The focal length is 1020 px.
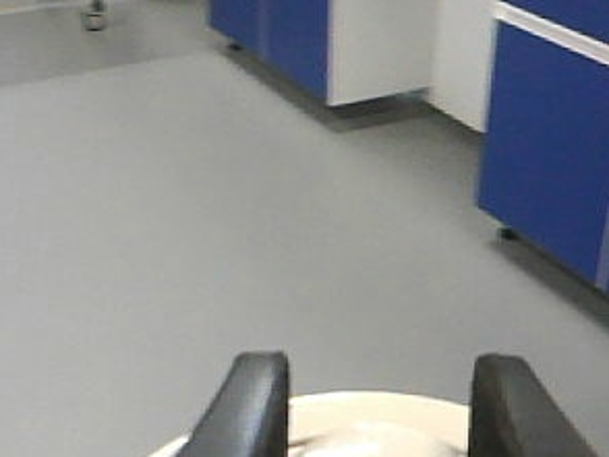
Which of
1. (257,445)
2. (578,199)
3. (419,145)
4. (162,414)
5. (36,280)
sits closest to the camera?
(257,445)

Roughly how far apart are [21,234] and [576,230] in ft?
3.827

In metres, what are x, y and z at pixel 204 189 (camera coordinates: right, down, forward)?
(-0.237, -0.094, 2.447)

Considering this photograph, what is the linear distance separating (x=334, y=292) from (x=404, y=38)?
90.5cm

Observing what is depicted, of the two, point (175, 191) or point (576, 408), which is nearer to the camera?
point (576, 408)

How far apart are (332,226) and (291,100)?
0.763 m

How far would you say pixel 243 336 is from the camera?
1.929m

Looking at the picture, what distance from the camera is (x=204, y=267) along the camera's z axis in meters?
2.137

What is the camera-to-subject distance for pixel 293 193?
2.429 metres

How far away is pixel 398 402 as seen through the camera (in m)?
0.142

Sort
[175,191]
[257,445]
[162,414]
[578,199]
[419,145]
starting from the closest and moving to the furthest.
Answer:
[257,445]
[162,414]
[578,199]
[175,191]
[419,145]

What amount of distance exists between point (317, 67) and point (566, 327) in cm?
108.4

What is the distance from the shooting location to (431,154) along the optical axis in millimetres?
2631

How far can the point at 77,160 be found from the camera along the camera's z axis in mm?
2605

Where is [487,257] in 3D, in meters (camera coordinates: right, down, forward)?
(0.390, 0.062, 2.179)

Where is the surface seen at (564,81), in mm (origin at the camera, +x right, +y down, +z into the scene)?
(472, -269, 1840)

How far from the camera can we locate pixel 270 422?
0.333ft

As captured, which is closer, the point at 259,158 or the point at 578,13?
the point at 578,13

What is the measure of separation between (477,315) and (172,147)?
1.032m

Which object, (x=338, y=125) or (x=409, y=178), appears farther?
(x=338, y=125)

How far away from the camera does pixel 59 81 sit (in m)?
3.103

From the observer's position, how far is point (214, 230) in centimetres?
227.7

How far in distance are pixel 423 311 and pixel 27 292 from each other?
2.512ft
